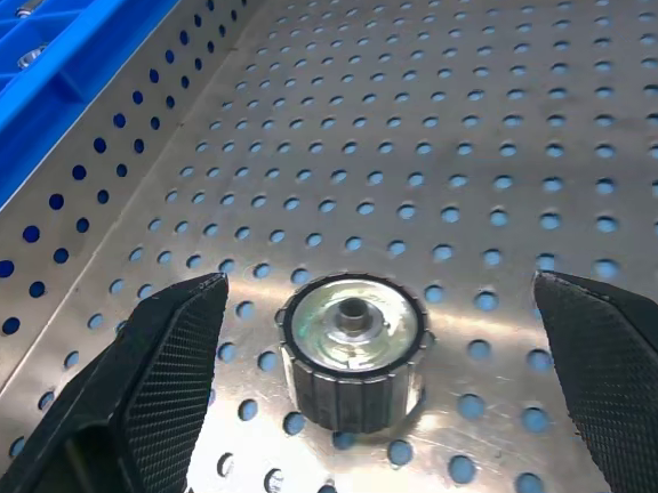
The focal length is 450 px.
* **true distance the spot at (106, 299) to the spot at (363, 377) (inches):** 5
* **distance between the spot at (63, 104) and the spot at (352, 0) (inches):** 7
* **the spot at (352, 0) depth estimate (inches):** 11
